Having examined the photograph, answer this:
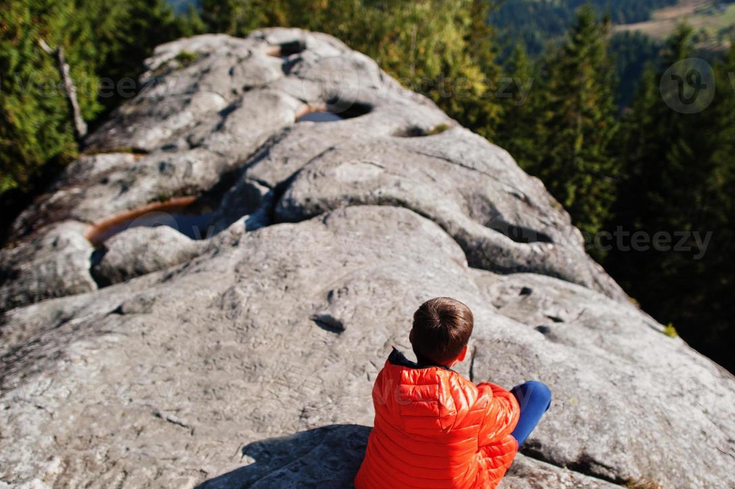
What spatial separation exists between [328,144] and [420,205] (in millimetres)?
3391

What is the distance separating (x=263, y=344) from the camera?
7804 mm

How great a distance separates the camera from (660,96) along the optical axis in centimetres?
4024

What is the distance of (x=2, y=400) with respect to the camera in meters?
6.80

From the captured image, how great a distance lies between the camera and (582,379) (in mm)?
7256

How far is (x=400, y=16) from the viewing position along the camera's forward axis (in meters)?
34.3

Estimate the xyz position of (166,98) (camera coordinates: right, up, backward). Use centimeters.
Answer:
(-681, 495, -1867)

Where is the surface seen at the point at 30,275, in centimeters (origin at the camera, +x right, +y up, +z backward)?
(-662, -60, -1078)

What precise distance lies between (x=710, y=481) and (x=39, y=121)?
2555 cm

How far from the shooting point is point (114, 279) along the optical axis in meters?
10.7

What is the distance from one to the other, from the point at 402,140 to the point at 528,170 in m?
26.0

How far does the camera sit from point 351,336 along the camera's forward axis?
7.81m

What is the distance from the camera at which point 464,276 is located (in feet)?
33.1

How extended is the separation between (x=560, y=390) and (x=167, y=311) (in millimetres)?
5893

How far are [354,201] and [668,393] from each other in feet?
21.7

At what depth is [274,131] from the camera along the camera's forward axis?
625 inches

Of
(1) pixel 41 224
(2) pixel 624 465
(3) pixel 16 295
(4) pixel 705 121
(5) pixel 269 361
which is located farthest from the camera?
(4) pixel 705 121

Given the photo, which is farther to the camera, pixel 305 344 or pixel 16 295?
pixel 16 295

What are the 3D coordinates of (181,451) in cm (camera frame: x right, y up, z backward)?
(-210, -234, -612)

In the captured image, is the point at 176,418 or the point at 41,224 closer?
the point at 176,418

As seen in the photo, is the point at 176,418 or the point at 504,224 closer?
the point at 176,418

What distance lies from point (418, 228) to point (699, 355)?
5539mm

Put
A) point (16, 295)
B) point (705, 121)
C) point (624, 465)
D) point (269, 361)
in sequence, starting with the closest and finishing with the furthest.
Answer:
1. point (624, 465)
2. point (269, 361)
3. point (16, 295)
4. point (705, 121)
